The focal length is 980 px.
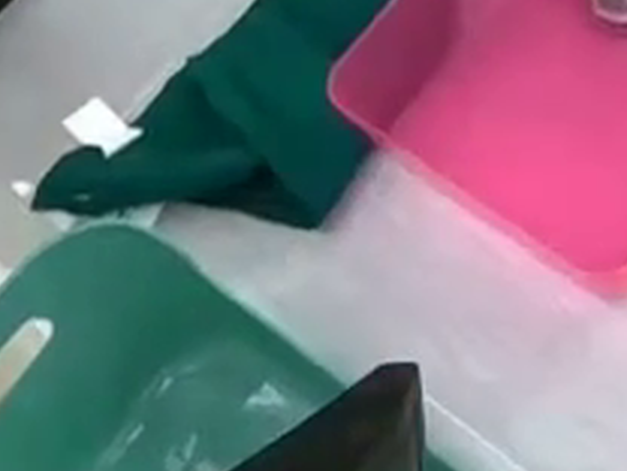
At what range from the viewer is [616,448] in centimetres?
45.4

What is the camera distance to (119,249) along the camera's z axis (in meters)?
0.470

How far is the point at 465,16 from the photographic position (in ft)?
1.834

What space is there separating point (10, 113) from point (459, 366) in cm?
34.7

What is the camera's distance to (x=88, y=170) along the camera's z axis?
58.7 centimetres

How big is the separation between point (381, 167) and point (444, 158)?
3.8 centimetres

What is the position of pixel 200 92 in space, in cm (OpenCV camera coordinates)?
(-6.0, -8.1, 58.6)

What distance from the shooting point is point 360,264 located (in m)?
0.545

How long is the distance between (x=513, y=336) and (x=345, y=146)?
0.468 feet

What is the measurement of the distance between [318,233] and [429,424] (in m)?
0.129

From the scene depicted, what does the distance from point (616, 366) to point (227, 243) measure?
0.233 m

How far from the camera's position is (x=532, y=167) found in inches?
20.65

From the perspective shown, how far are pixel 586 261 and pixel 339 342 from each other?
0.138m

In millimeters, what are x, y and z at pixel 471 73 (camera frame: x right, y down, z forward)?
(92, -93, 559)

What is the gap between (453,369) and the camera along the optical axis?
0.502 m

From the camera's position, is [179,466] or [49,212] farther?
[49,212]

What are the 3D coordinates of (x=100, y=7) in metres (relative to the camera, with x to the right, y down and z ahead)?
(-0.133, -0.149, 0.687)

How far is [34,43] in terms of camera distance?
2.280 feet

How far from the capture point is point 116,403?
0.542 meters

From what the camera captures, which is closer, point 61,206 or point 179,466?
point 179,466
